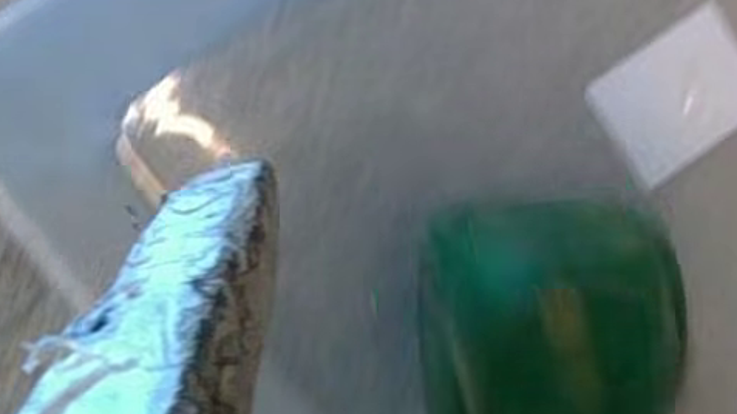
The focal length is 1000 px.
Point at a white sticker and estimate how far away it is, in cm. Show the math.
Location: (679, 93)
Edges: (644, 46), (715, 147)
Apparent size = sqrt((715 - 644)^2 + (147 - 46)^2) = 123 px
True size ≈ 3.2 cm
Depth = focal length * true size / apparent size = 1000 * 3.2 / 123 = 26.0 cm
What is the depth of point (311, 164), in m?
0.234
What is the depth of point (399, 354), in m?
0.238
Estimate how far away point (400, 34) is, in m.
0.238
